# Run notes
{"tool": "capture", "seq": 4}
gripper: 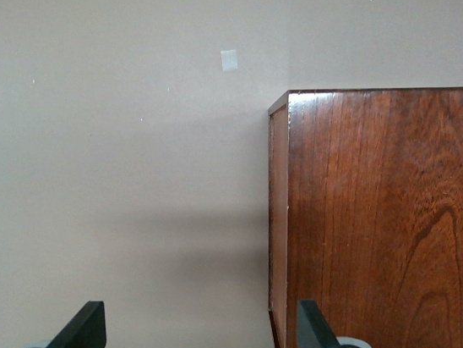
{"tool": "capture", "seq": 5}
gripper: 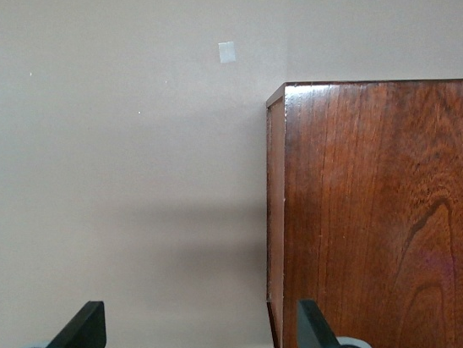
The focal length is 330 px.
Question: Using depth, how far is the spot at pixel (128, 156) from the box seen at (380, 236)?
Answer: Approximately 387 millimetres

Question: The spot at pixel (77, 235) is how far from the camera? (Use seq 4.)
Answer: Approximately 543 millimetres

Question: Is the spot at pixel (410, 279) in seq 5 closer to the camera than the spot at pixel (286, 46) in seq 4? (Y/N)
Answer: Y

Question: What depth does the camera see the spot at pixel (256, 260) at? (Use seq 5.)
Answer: Approximately 551 millimetres

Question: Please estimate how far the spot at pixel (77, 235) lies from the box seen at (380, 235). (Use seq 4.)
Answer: Approximately 466 millimetres

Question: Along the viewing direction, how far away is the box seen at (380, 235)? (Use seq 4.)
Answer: Approximately 328 millimetres

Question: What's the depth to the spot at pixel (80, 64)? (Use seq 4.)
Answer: Approximately 515 millimetres

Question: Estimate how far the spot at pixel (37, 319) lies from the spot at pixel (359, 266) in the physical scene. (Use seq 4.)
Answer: Approximately 552 millimetres

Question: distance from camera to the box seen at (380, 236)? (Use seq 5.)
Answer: Approximately 332 millimetres

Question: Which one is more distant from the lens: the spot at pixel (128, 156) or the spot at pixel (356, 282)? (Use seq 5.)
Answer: The spot at pixel (128, 156)

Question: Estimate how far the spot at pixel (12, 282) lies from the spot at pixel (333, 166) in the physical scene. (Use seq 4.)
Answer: Approximately 572 millimetres

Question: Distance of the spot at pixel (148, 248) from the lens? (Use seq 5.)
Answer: Approximately 551 millimetres

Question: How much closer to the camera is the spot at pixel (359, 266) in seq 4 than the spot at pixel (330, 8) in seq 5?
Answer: 172 millimetres

